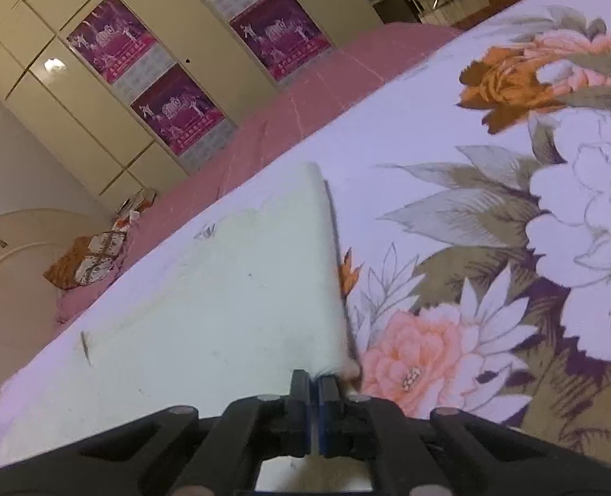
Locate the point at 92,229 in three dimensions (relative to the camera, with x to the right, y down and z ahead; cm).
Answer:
(-123.7, -13.3, 211.0)

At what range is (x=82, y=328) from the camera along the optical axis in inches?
14.87

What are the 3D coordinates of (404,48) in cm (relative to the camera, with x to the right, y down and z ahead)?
(33.2, -69.8, 124.1)

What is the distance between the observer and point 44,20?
5.690 feet

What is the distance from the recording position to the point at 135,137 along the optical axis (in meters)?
2.281

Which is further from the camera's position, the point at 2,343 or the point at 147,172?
the point at 147,172

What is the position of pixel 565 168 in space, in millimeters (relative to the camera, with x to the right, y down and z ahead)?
(112, -38, 147)

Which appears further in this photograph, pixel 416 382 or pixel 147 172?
pixel 147 172

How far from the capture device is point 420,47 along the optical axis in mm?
1149

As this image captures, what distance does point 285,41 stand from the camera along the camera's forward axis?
2.156 metres

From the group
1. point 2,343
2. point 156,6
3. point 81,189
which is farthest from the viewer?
point 81,189

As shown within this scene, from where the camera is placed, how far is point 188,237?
13.52 inches

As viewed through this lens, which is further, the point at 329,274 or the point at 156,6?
the point at 156,6

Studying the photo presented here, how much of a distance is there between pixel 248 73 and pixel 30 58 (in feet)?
4.591

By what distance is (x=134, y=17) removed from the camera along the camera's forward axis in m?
1.892

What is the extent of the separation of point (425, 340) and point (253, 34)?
93.35 inches

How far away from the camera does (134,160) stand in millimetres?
2352

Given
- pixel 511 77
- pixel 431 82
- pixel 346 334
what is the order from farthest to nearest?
1. pixel 431 82
2. pixel 511 77
3. pixel 346 334

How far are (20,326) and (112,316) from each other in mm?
1422

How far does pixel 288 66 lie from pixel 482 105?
226.7 cm

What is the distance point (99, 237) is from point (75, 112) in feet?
3.063

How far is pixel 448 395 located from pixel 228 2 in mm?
2407

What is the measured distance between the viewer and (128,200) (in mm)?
2463
